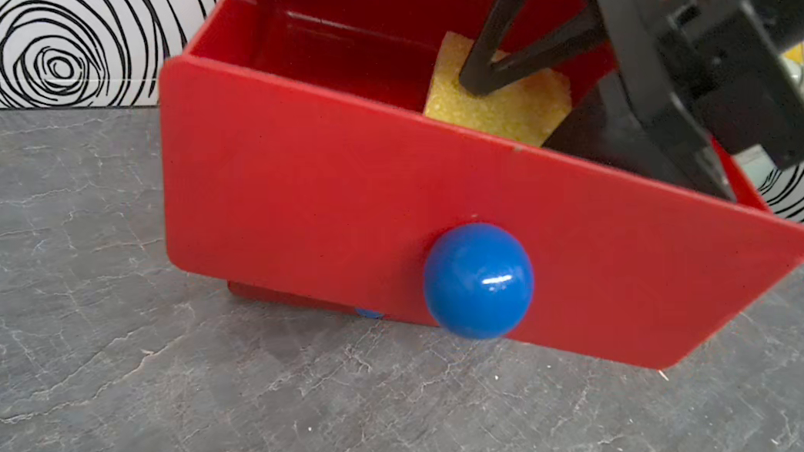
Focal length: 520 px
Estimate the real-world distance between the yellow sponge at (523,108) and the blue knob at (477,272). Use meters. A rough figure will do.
~0.14 meters

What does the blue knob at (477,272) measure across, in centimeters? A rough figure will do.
Around 3 centimeters across.

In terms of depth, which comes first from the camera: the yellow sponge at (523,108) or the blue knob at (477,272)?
I'd say the blue knob.

